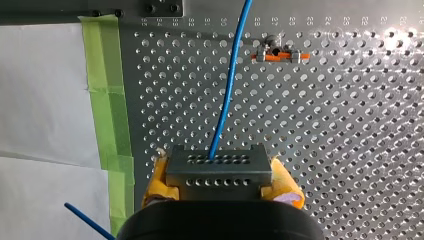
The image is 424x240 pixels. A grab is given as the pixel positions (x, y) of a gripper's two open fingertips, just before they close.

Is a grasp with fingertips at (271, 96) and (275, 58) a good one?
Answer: No

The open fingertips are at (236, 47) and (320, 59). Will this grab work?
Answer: Yes

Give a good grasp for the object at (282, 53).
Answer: [[276, 72], [279, 31]]

